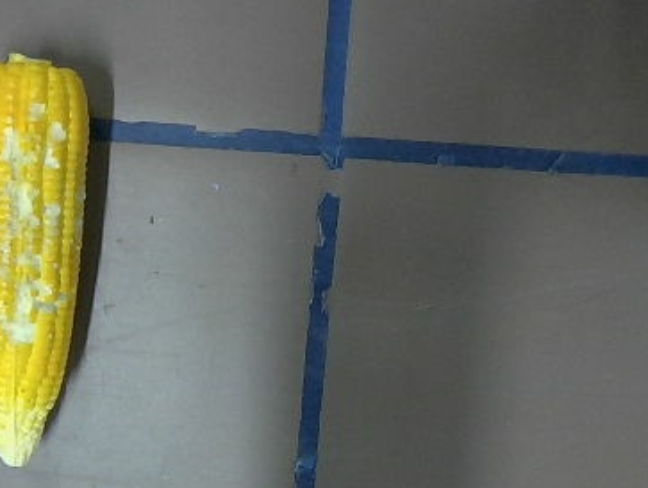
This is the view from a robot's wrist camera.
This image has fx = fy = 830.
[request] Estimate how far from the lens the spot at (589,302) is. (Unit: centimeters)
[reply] 40.0 cm
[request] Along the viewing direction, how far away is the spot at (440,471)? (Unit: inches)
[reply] 16.0 in
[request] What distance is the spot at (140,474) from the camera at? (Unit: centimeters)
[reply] 39.9 cm
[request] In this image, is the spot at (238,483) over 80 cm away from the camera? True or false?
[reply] false
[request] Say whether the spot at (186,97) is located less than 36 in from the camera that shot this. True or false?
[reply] true
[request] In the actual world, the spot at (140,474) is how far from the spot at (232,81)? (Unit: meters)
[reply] 0.195 m
